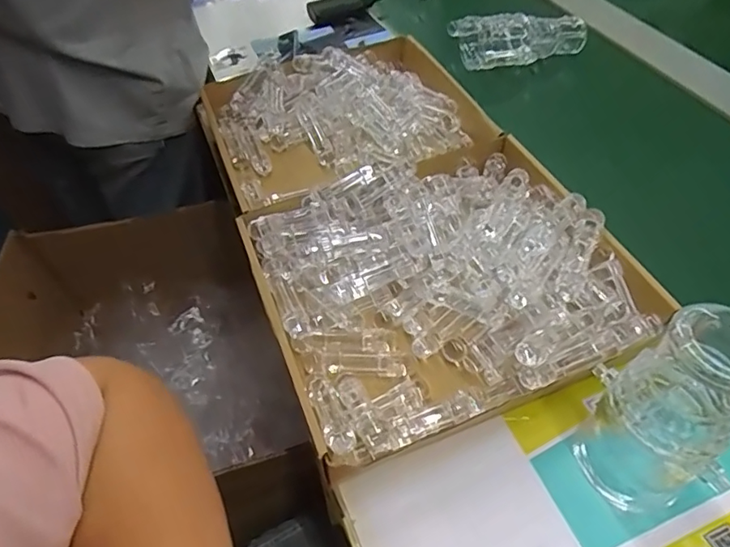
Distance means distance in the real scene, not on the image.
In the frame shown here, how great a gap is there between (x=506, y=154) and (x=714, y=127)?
39.5 cm

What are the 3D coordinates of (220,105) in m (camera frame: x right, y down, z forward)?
(-0.195, -0.228, 0.723)

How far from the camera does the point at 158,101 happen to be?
29.14 inches

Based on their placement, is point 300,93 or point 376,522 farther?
point 300,93

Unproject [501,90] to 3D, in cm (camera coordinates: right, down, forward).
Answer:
(20.5, -27.6, 80.4)

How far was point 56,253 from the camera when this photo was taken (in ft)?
2.570

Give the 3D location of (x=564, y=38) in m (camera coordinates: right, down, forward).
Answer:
(0.300, -0.354, 0.804)

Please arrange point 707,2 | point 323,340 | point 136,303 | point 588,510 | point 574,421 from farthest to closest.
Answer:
point 707,2 > point 136,303 > point 323,340 > point 574,421 > point 588,510

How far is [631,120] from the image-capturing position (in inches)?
31.56

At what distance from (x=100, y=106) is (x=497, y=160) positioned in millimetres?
533

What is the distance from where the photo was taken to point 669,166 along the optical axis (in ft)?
2.619

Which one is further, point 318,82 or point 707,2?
point 707,2

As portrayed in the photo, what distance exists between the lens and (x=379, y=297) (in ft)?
1.663

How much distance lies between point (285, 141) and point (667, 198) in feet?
1.895

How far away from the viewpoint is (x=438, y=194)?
543 millimetres

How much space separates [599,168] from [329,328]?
1.801ft

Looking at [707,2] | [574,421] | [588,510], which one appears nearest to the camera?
[588,510]

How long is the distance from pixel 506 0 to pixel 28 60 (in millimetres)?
795

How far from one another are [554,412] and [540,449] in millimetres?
37

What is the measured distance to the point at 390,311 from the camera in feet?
1.645

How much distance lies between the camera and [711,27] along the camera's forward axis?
1.309 m

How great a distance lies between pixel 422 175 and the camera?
58.8 cm

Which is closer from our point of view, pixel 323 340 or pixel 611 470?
pixel 611 470
